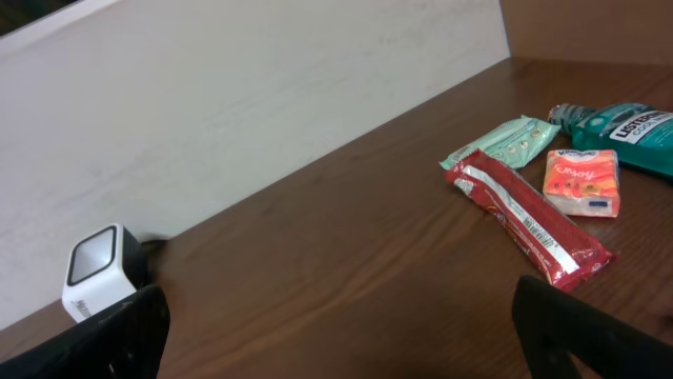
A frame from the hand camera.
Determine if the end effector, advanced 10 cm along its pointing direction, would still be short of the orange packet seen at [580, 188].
yes
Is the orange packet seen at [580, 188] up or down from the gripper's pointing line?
down
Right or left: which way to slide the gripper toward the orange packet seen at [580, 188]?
right
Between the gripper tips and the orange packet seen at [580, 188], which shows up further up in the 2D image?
the orange packet seen at [580, 188]
